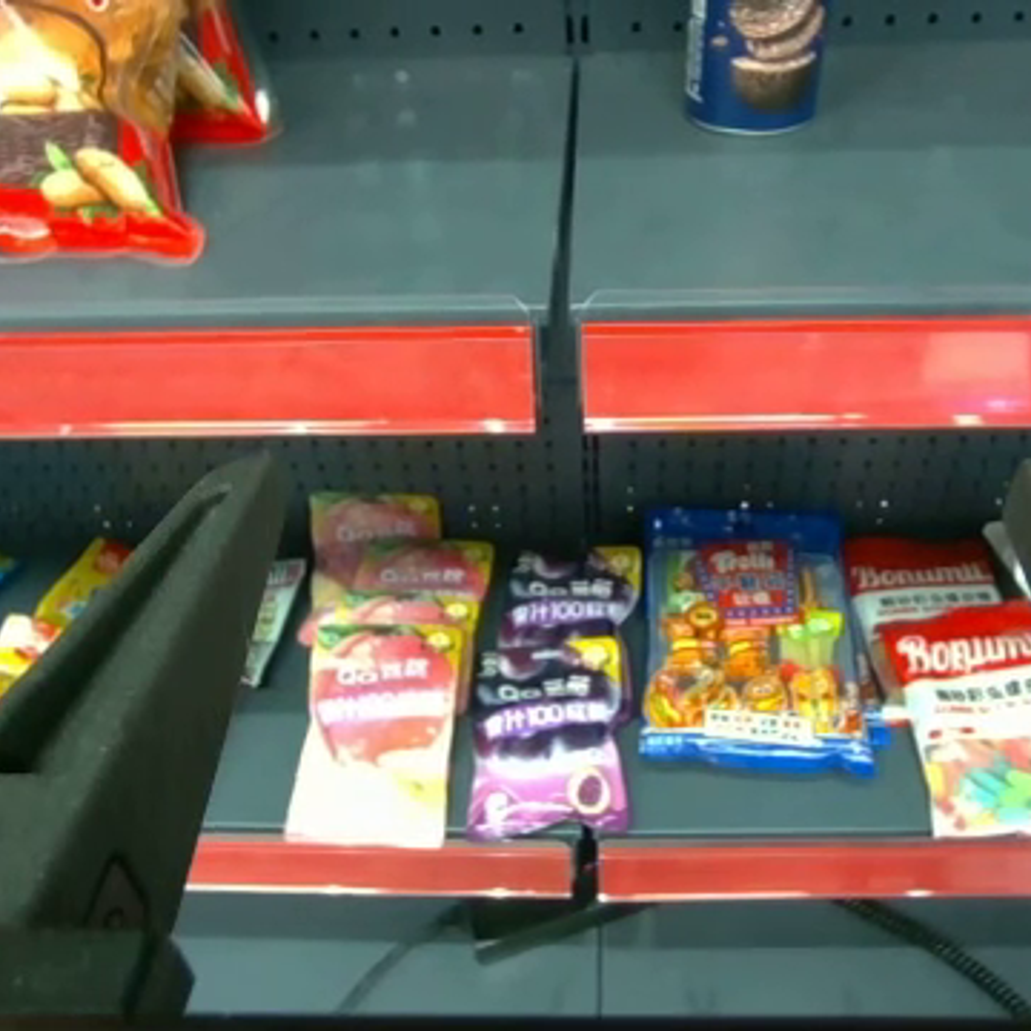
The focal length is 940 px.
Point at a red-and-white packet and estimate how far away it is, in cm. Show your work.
Position in the image: (1012, 763)
Endpoints: (968, 608), (1029, 834)
Size in pixels = √((1029 - 968)² + (834 - 608)²) = 234 px
Actual size ≈ 16.5 cm
Depth = focal length · actual size / size in pixels = 940 · 16.5 / 234 = 66.3 cm
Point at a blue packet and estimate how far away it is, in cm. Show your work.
Position in the image: (757, 705)
Endpoints: (652, 637), (852, 644)
Size in pixels = √((852 - 652)² + (644 - 637)²) = 200 px
Actual size ≈ 14.7 cm
Depth = focal length · actual size / size in pixels = 940 · 14.7 / 200 = 69.1 cm
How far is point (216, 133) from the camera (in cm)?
47.5
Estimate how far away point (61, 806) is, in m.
0.08
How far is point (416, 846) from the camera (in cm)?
62.3
